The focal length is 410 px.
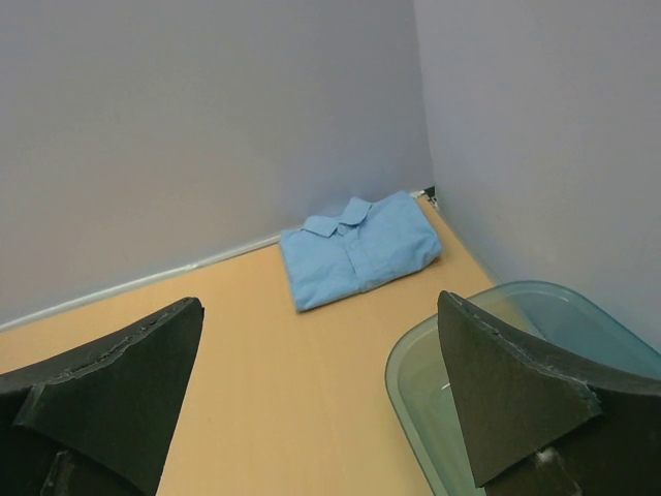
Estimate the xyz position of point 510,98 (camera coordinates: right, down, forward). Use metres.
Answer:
(0.210, -0.179, 0.477)

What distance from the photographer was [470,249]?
0.715 metres

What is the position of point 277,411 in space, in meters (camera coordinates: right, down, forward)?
(-0.074, 0.215, 0.544)

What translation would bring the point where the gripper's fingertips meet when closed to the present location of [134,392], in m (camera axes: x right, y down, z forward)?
(-0.043, 0.015, -0.051)

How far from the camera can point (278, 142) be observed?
2.473 feet

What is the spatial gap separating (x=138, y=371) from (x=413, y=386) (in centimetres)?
40.0

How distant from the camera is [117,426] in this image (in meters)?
0.091

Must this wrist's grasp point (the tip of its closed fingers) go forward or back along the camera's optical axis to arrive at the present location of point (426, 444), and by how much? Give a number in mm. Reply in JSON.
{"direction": "forward", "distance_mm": 252}

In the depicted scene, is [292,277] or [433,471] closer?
[433,471]

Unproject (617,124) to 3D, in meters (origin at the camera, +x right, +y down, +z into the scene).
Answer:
(0.237, -0.105, 0.336)

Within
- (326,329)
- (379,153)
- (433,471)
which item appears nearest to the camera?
(433,471)

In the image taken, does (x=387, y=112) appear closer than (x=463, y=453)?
No

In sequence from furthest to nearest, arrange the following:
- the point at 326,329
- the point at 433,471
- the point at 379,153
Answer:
the point at 379,153 → the point at 326,329 → the point at 433,471

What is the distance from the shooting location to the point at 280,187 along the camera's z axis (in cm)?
81.0

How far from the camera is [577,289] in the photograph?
1.506 ft

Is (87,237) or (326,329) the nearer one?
(326,329)

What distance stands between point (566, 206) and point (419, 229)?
11.01 inches

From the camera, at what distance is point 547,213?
47.4 centimetres

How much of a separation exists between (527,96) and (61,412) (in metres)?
0.496

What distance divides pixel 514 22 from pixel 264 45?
0.388 metres

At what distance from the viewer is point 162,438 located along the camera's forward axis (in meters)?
0.115

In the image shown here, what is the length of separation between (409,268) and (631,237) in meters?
0.349

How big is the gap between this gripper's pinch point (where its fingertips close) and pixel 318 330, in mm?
503

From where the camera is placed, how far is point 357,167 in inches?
31.89

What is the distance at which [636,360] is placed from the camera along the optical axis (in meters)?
0.377

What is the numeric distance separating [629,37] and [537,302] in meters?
0.290

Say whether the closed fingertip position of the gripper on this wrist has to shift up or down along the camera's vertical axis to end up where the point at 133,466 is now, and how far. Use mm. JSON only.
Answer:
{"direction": "down", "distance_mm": 33}
